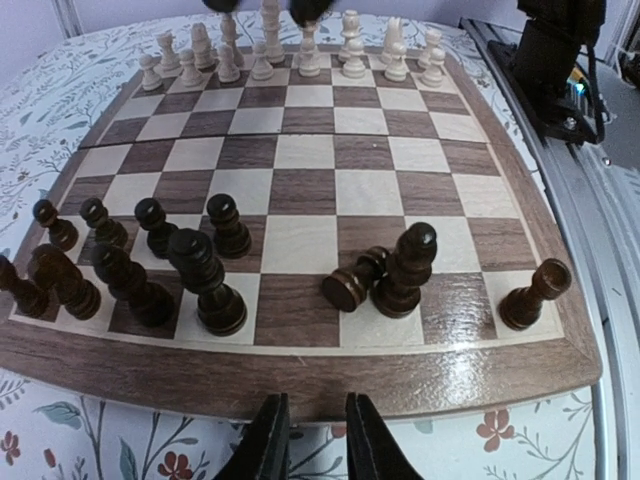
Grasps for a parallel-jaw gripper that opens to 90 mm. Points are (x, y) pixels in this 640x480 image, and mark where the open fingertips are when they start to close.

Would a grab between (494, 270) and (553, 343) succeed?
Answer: Yes

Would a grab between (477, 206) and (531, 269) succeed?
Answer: No

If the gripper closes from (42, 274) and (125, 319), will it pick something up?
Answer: No

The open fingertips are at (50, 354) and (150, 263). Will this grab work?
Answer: No

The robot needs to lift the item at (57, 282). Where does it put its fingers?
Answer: [[33, 337], [127, 252]]

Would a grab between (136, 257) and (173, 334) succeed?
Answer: No

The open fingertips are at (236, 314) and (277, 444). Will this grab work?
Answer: No

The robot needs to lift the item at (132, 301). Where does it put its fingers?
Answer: [[138, 251], [153, 354]]

